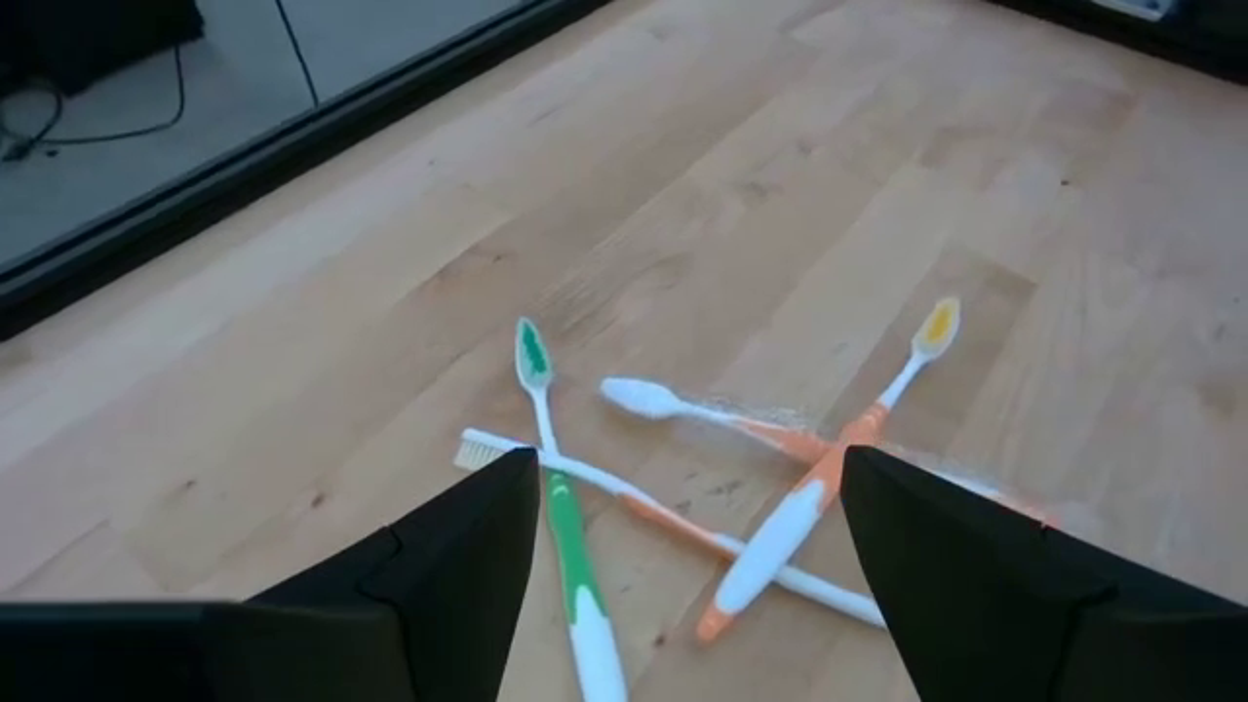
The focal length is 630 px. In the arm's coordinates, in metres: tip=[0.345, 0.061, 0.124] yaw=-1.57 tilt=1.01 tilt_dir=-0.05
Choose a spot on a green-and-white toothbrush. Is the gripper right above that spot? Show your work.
Green-and-white toothbrush: at (599, 671)
Spot straight below the gripper: (629, 649)
Gap right in the picture ≈ -0.010 m
Gap up in the picture ≈ -0.008 m
Picture right, in the arm's axes = (cos(yaw), sin(yaw)) = (cos(-1.57), sin(-1.57)) = (0.001, -1.000)
Picture up, in the arm's axes = (-sin(yaw), cos(yaw)) = (1.000, 0.001)
Move = gap right · picture right + gap up · picture up = -0.010 · (0.001, -1.000) + (-0.008) · (1.000, 0.001) = (-0.008, 0.010) m
New position = tip + move = (0.345, 0.061) + (-0.008, 0.010) = (0.337, 0.071) m
Distance to move = √((-0.008)² + 0.010²) = 0.013 m
Lined up (within 0.02 m)? 0.013 < 0.02, so yes
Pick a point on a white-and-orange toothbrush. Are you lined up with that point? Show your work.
White-and-orange toothbrush: at (790, 523)
Spot straight below the gripper: (629, 649)
Gap right in the picture ≈ 0.057 m
Gap up in the picture ≈ 0.041 m
Picture right, in the arm's axes = (cos(yaw), sin(yaw)) = (cos(-1.57), sin(-1.57)) = (0.001, -1.000)
Picture up, in the arm's axes = (-sin(yaw), cos(yaw)) = (1.000, 0.001)
Move = gap right · picture right + gap up · picture up = 0.057 · (0.001, -1.000) + 0.041 · (1.000, 0.001) = (0.041, -0.057) m
New position = tip + move = (0.345, 0.061) + (0.041, -0.057) = (0.386, 0.004) m
Distance to move = √(0.041² + (-0.057)²) = 0.070 m
Lined up (within 0.02 m)? 0.070 ≥ 0.02, so no
